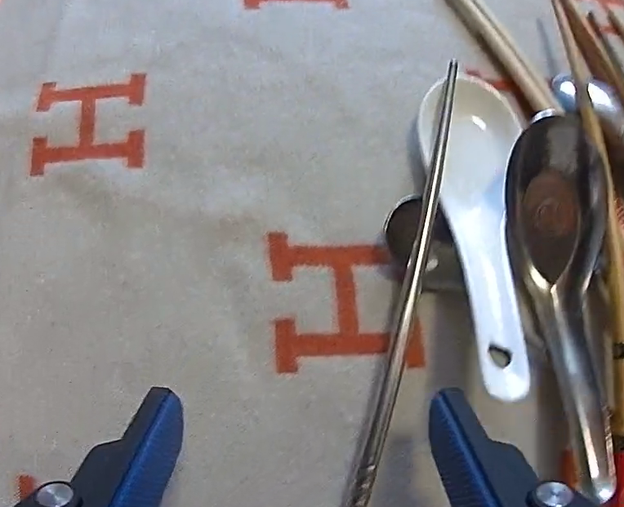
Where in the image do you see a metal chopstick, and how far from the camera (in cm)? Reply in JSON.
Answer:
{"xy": [385, 391], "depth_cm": 14.5}

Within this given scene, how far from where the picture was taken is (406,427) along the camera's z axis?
14.2 centimetres

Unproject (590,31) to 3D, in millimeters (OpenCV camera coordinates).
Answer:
(140, -111, 206)

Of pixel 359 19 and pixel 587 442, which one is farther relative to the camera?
pixel 359 19

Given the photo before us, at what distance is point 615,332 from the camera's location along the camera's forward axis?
0.143 m

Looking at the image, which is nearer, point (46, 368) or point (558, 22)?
point (46, 368)

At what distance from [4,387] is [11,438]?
0.056ft

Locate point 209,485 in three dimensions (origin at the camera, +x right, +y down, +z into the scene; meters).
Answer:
(-0.030, 0.067, 0.133)

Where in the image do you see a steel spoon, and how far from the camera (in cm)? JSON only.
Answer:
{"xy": [553, 220], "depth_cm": 15.6}

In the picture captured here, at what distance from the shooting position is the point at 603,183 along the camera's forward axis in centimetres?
15.2

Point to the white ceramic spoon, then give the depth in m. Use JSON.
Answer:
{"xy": [471, 203], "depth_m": 0.158}

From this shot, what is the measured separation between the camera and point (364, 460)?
0.452 feet

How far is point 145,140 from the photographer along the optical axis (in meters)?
0.170

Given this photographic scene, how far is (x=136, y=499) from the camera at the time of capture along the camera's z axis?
0.083 meters

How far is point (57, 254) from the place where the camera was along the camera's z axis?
0.154 m

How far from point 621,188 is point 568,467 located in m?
0.113

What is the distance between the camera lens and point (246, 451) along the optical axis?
0.450 ft

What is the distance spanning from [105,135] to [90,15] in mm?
71

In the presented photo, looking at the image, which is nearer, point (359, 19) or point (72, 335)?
point (72, 335)

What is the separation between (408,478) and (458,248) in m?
0.071
